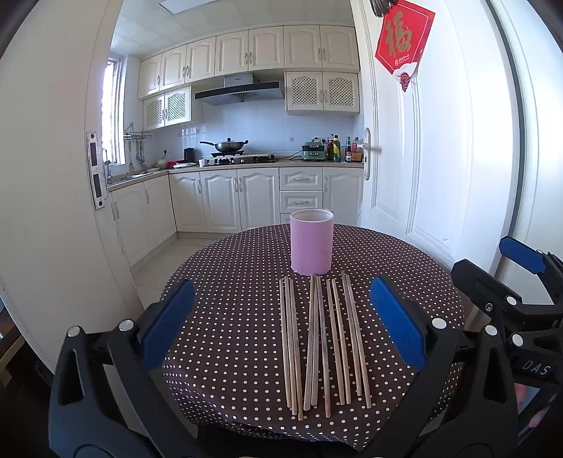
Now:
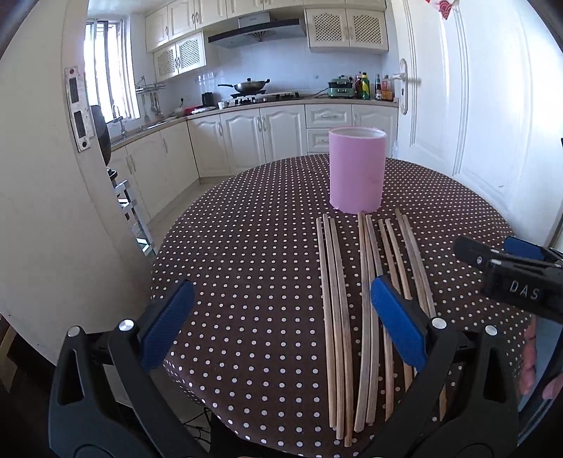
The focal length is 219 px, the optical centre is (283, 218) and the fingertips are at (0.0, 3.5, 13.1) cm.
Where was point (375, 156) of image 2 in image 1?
[326, 234]
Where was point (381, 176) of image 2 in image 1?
[330, 248]
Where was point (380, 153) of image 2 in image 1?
[329, 231]
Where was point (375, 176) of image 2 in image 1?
[325, 248]
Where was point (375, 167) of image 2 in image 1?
[325, 242]
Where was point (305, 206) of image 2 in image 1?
[272, 270]
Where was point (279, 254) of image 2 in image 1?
[252, 304]
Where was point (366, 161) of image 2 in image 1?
[318, 238]
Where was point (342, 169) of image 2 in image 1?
[300, 245]
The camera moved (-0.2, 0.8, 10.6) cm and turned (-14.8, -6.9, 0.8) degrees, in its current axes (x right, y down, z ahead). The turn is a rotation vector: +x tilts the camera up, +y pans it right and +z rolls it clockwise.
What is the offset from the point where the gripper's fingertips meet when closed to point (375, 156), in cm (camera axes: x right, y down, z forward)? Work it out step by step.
In image 1: (326, 234)
Lens distortion: too large to triangulate
Estimated depth ≈ 24.2 cm
Right of the camera ≈ 11.2 cm
Down from the camera ≈ -7.5 cm
Offset = (right, down, depth) - fingertips = (11.2, -7.5, 24.2) - (0.0, 3.5, 13.1) = (11.2, -11.0, 11.1) cm
Between the fingers? no
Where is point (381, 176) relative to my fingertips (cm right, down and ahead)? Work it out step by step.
In image 1: (330, 248)
Lens distortion: too large to triangulate
Estimated depth ≈ 26.5 cm
Right of the camera ≈ 12.9 cm
Down from the camera ≈ -5.5 cm
Offset = (right, down, depth) - fingertips = (12.9, -5.5, 26.5) - (0.0, 3.5, 13.1) = (12.9, -9.0, 13.4) cm
Between the fingers? no
